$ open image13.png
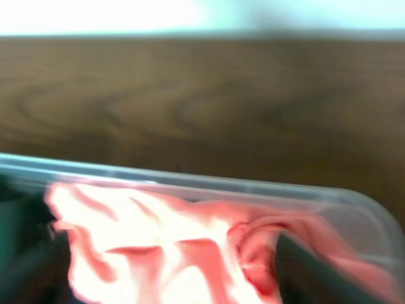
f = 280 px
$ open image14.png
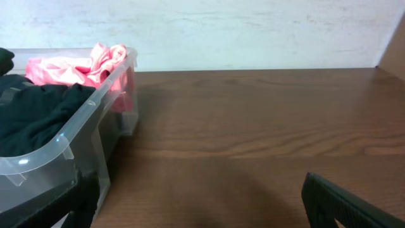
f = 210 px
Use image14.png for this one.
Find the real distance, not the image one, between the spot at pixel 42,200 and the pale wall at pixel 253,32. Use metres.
0.589 meters

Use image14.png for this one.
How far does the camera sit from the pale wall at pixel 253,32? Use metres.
0.561 meters

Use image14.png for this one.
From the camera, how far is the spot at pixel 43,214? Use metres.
0.063 meters

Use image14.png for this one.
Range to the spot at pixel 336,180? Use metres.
0.293 meters

